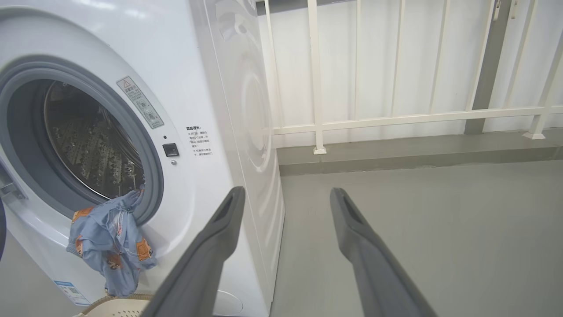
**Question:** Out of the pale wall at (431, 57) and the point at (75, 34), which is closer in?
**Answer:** point at (75, 34)

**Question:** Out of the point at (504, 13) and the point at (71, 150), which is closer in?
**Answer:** point at (71, 150)

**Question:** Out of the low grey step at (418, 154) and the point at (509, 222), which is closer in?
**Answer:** point at (509, 222)

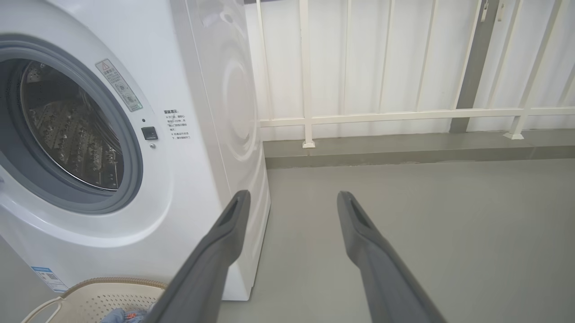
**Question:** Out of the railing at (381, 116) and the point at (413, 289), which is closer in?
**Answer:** point at (413, 289)

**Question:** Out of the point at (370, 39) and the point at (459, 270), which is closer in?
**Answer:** point at (459, 270)

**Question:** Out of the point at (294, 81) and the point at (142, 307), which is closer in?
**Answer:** point at (142, 307)

